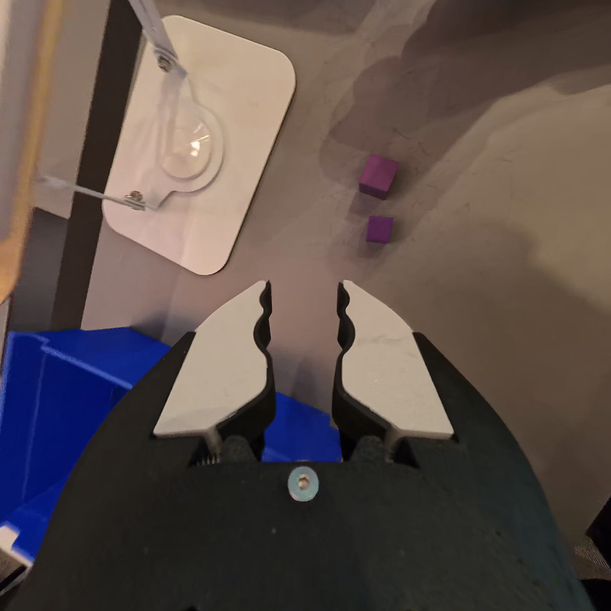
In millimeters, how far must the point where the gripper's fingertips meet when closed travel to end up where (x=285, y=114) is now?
201

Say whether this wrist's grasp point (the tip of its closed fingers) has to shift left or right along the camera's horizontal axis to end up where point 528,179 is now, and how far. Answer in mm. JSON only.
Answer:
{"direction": "right", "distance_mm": 185}

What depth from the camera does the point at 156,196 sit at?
0.277m

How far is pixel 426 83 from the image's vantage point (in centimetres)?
22.0

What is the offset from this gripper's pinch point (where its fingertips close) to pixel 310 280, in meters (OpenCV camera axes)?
(0.005, -0.015, 0.117)

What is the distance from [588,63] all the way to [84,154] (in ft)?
1.592

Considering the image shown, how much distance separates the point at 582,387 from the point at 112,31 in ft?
1.889

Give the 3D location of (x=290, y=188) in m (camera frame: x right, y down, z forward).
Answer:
(-0.015, -0.116, 0.254)

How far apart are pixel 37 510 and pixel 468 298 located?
0.484m

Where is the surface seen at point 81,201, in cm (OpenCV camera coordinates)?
(-26.7, -12.4, 30.7)

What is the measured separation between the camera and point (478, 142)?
0.216 meters

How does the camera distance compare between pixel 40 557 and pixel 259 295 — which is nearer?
pixel 40 557

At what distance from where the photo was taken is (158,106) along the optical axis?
26.5cm

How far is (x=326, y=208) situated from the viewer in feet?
0.816

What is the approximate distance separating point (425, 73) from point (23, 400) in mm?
464

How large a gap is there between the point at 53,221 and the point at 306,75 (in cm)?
34.3

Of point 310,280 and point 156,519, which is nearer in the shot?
point 156,519

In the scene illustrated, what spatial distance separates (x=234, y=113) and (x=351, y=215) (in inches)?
6.11

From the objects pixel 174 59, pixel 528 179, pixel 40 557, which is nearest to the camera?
pixel 40 557

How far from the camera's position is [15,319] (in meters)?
0.350

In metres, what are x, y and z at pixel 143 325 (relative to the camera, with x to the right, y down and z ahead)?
(-0.194, 0.024, 0.308)

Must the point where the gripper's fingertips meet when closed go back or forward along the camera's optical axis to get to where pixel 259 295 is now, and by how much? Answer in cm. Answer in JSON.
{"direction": "back", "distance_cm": 3.1}

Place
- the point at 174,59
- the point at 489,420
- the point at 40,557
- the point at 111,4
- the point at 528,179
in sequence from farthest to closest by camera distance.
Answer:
the point at 111,4 → the point at 174,59 → the point at 528,179 → the point at 489,420 → the point at 40,557

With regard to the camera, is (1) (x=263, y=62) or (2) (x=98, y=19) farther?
(2) (x=98, y=19)

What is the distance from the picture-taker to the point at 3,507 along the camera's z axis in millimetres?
253

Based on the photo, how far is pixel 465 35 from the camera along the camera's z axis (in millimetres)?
210

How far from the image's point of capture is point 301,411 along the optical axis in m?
0.255
